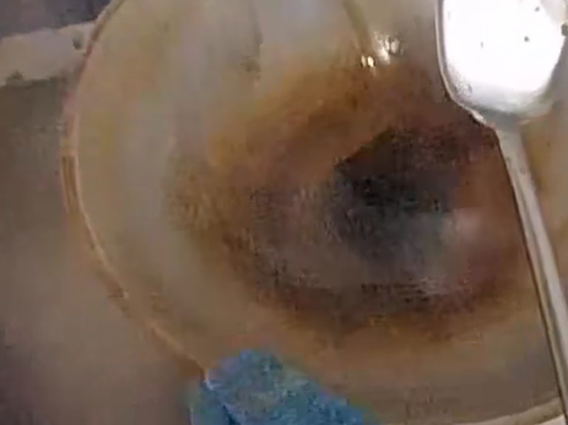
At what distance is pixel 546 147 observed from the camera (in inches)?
24.65

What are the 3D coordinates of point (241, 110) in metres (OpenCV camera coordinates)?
(-0.036, -0.087, 0.687)

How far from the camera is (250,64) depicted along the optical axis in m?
0.683

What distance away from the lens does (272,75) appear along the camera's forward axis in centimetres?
69.1

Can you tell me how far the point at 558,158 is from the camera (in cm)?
62.1

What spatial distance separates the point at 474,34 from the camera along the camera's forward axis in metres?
0.522

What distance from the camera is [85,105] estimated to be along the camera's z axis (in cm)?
59.3

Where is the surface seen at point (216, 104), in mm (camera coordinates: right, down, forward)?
(-56, -91, 676)

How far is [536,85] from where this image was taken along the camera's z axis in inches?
20.70

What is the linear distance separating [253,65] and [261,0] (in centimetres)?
5.4

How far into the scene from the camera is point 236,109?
68.5 centimetres

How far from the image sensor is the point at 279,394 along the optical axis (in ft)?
1.422

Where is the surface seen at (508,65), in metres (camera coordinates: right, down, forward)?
(0.145, -0.095, 0.524)
